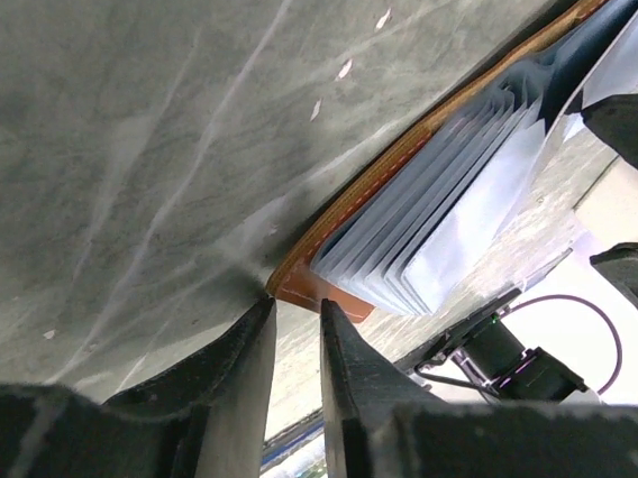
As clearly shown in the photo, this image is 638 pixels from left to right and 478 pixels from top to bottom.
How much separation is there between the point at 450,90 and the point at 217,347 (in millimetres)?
82

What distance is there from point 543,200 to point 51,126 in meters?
0.299

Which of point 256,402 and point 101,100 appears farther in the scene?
point 256,402

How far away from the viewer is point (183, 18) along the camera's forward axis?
0.061 meters

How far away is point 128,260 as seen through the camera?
0.299ft

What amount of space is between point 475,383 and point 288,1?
620mm

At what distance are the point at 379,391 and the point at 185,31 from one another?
6.0 cm

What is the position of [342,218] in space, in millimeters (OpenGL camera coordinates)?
(6, 5, -128)

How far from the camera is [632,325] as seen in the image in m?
0.743

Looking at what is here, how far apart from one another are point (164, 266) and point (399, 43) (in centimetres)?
6.4

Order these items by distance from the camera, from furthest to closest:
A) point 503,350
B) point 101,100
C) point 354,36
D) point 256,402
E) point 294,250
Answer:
point 503,350 > point 294,250 > point 256,402 > point 354,36 > point 101,100

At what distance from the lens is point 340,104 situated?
0.096m

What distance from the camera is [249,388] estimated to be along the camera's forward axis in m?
0.096

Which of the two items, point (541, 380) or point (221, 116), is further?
point (541, 380)

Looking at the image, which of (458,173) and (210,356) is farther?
(458,173)

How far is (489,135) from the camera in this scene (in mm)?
123

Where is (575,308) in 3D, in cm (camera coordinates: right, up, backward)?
(42.7, -11.5, -80.4)

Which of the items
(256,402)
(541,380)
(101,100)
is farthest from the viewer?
(541,380)

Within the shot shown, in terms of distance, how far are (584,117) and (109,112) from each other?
0.560 feet

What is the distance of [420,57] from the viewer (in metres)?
0.101

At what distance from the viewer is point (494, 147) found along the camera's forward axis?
0.398ft

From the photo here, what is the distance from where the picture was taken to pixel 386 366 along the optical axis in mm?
92

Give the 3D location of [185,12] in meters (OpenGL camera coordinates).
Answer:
(-0.017, 0.028, -0.061)
